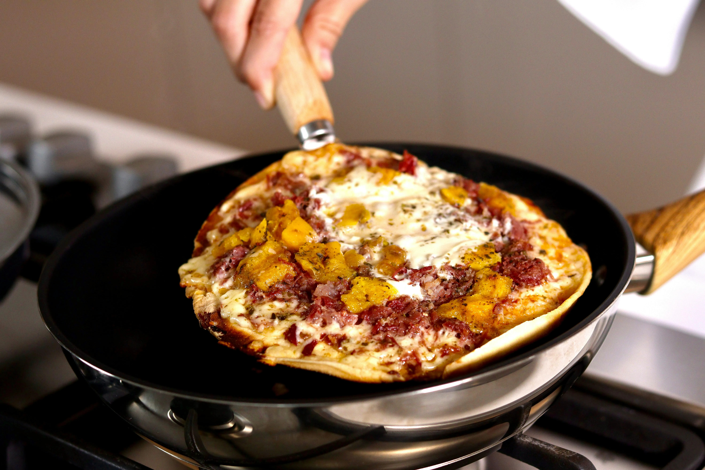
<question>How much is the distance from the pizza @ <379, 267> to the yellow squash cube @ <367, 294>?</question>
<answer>Around 2.0 cm.</answer>
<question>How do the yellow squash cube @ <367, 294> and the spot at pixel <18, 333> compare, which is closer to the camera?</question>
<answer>The yellow squash cube @ <367, 294>.</answer>
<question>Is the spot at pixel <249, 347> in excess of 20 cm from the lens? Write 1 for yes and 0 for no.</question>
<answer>1</answer>
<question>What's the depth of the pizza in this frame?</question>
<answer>Around 44.1 cm.</answer>
